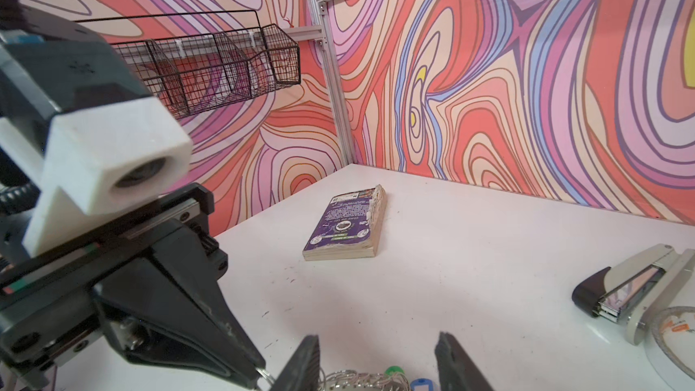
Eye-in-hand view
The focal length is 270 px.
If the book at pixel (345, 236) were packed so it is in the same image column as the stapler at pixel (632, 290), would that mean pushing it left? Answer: no
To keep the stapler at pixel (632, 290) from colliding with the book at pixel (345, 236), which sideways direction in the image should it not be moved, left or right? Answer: left
